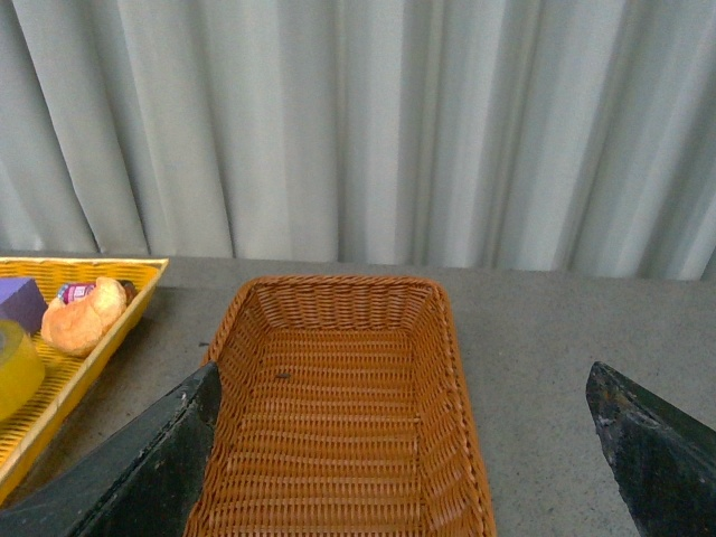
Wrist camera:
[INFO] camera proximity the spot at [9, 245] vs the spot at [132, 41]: spot at [132, 41]
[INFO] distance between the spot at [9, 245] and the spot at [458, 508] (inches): 32.9
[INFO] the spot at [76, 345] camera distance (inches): 19.2
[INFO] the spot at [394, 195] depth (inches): 26.0
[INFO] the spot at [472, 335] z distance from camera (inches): 22.0
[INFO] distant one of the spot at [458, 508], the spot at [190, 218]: spot at [190, 218]
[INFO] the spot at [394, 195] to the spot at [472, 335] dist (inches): 9.3
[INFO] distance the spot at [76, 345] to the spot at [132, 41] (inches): 14.6
